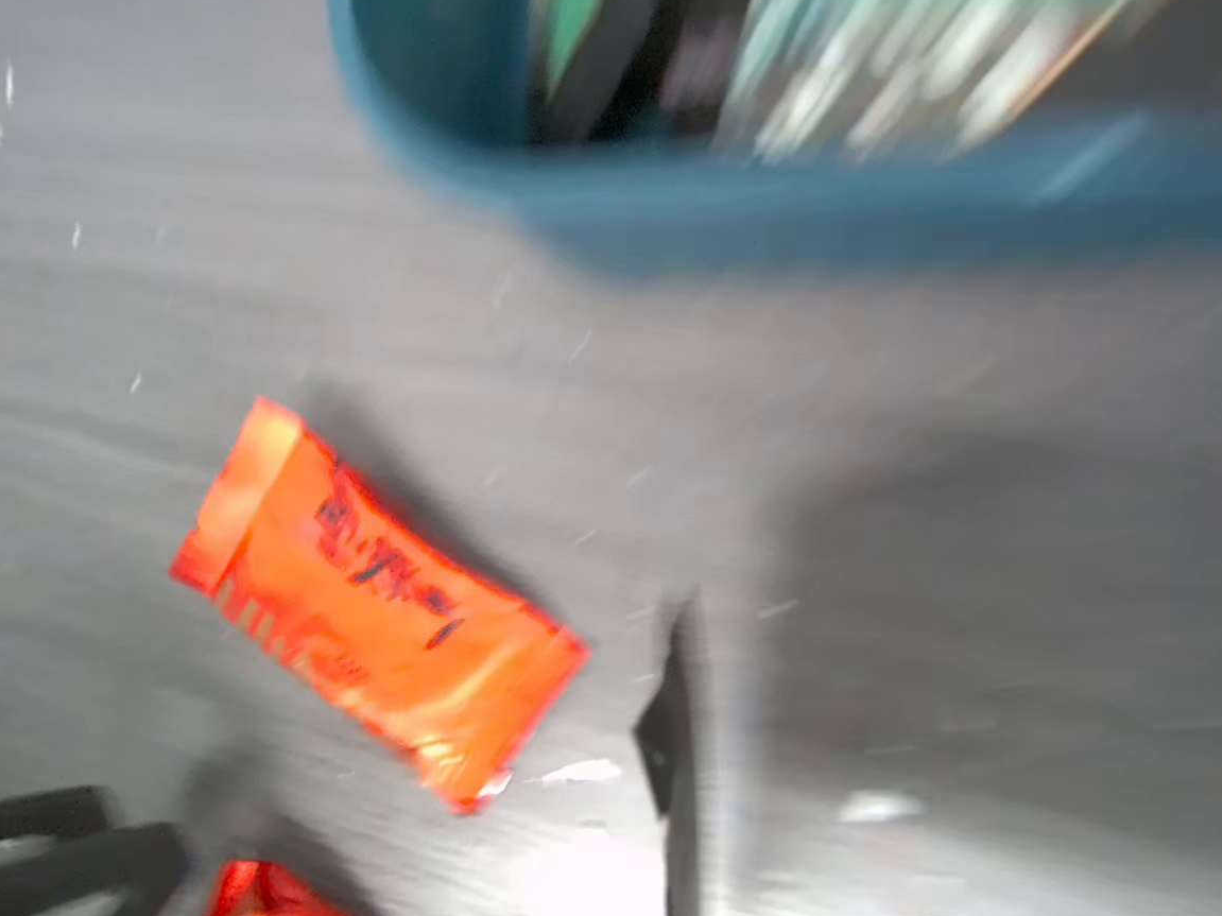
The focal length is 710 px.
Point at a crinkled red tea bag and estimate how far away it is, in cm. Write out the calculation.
Position in the image: (413, 645)
Edges: (214, 484), (530, 733)
Size in the image = √((530 − 214)² + (733 − 484)²) = 402 px
Actual size ≈ 11.0 cm
Depth = focal length × actual size ÷ size in the image = 710 × 11.0 ÷ 402 = 19.4 cm
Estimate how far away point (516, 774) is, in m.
0.189
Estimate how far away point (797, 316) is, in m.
0.177
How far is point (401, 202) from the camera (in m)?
0.208
